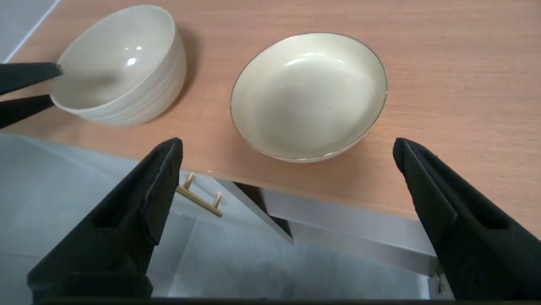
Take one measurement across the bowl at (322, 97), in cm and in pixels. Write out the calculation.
True span ≈ 15.2 cm
Endpoints: (232, 97), (385, 97)
Span in pixels = 385 − 232 = 153 px
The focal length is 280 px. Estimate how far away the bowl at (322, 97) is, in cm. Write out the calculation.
Distance = focal length × true span ÷ span in pixels = 280 × 15.2 ÷ 153 = 27.8 cm
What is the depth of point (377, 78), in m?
0.268
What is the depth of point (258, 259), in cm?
98.5
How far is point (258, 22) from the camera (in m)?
0.387
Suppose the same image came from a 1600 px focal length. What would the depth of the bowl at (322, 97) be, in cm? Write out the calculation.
Distance = focal length × true span ÷ span in pixels = 1600 × 15.2 ÷ 153 = 159.0 cm
